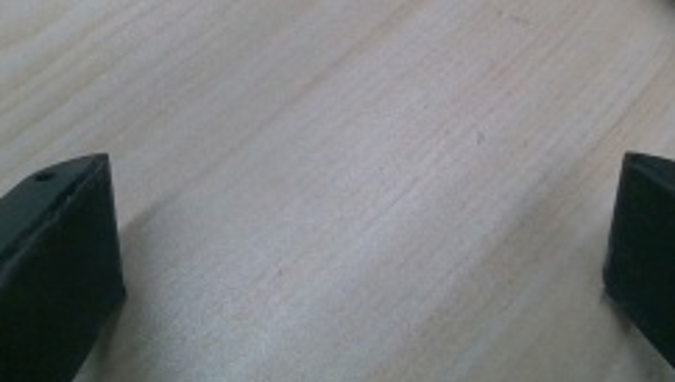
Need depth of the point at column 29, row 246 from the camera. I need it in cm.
Close to 6.5 cm.

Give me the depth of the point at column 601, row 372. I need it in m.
Roughly 0.100 m from the viewpoint.

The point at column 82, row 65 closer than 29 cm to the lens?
Yes

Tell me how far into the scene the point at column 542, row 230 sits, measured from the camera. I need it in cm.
About 11.0 cm.

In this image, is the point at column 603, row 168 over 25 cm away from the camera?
No

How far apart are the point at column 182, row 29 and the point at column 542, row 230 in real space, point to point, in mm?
Around 81 mm.

